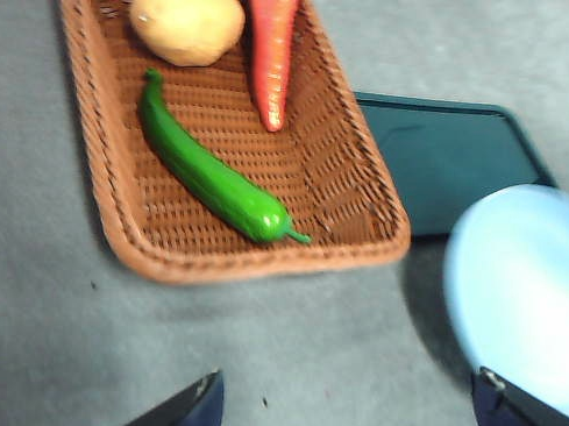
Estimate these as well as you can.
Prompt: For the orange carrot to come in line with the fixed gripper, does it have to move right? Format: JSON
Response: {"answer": true}

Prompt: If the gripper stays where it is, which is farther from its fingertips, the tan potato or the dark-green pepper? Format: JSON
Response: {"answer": "tan potato"}

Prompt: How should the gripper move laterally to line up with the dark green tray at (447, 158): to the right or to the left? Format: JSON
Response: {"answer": "right"}

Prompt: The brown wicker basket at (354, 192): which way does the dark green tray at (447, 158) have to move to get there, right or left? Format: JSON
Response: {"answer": "left"}

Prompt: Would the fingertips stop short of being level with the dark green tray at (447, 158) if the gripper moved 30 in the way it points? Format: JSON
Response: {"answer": false}

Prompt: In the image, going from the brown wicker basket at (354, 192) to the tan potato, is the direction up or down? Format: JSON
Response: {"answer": "up"}

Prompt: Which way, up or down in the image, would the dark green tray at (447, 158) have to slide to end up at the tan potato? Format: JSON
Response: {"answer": "up"}

